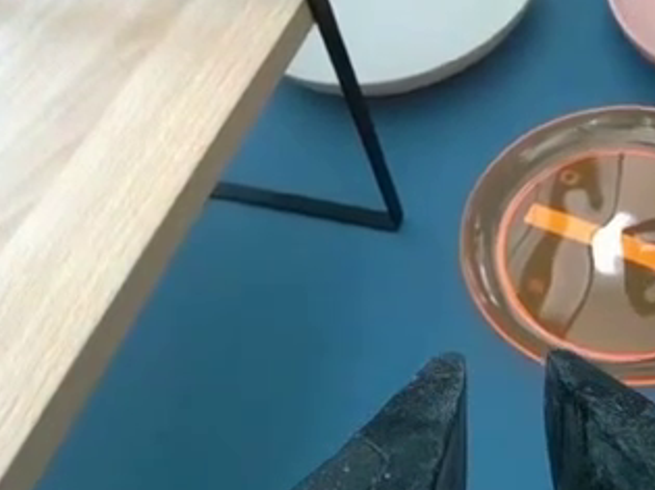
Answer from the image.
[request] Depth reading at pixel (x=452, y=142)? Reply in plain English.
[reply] Roughly 0.384m.
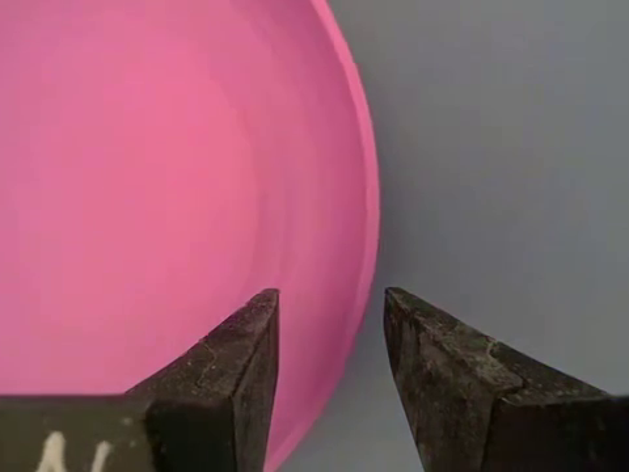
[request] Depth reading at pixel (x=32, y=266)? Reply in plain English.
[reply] Roughly 0.146m.
